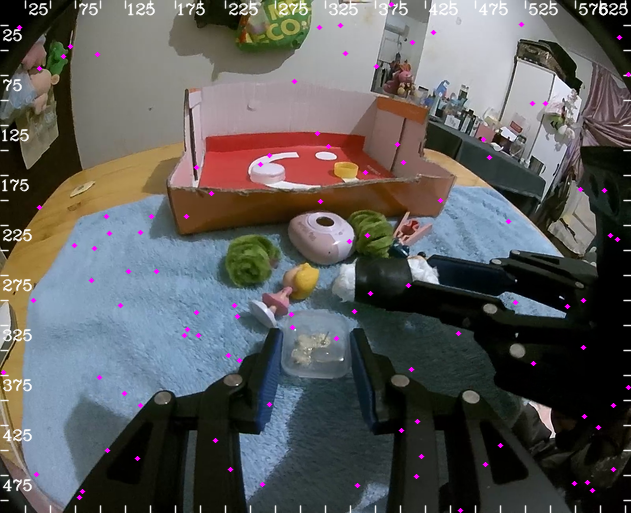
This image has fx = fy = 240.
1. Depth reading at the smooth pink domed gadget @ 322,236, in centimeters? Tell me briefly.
Looks like 16.6 cm.
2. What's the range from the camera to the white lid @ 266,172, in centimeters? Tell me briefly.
Depth: 24.6 cm.
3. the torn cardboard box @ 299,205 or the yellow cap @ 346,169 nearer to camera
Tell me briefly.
It looks like the torn cardboard box is nearer.
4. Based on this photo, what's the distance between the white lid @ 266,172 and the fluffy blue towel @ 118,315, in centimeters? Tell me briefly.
My estimate is 20.3 cm.
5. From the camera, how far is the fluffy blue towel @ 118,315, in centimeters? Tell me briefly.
Close to 12.0 cm.
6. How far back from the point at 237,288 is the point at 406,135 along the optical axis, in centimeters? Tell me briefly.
Close to 12.9 cm.
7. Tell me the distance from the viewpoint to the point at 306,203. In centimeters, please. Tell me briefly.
18.2 cm.
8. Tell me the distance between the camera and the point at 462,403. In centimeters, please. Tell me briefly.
6.1 cm from the camera.
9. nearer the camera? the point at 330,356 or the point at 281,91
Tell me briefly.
It's the point at 330,356.
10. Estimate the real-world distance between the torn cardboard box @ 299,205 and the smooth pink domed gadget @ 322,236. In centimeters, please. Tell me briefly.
Around 3.6 cm.
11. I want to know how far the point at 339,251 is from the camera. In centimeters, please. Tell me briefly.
I'd estimate 16.6 cm.
